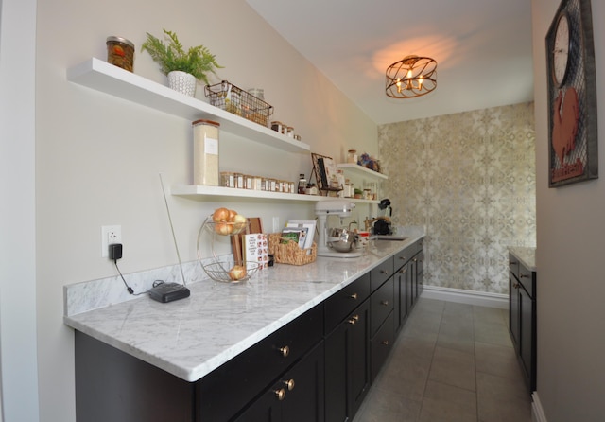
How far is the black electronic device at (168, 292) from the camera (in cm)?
113.4
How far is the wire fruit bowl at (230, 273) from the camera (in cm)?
147.2
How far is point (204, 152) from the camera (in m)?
1.315
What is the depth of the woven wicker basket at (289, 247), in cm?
182.7
